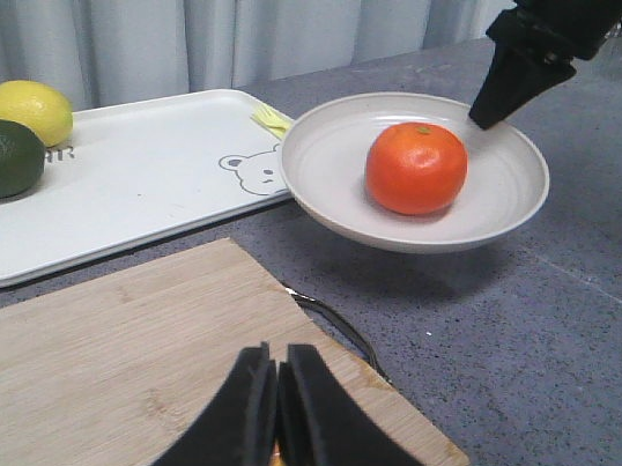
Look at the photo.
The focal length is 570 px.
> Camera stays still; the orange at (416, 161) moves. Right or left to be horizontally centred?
left
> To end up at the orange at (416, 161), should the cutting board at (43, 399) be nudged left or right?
right
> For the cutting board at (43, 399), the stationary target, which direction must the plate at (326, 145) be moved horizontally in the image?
left
